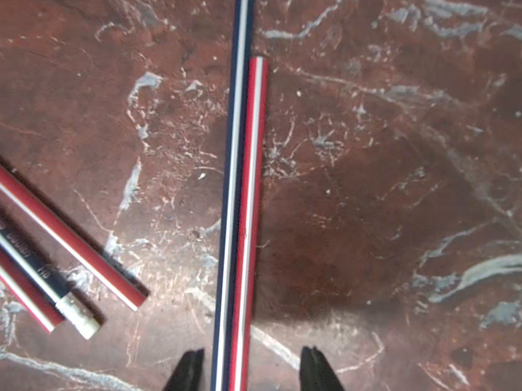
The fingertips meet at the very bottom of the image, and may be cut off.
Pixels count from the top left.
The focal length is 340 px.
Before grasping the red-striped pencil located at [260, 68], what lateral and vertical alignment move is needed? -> 0.1 inches right and 2.5 inches up.
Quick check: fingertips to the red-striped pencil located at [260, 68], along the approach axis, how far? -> Still 2.8 inches.
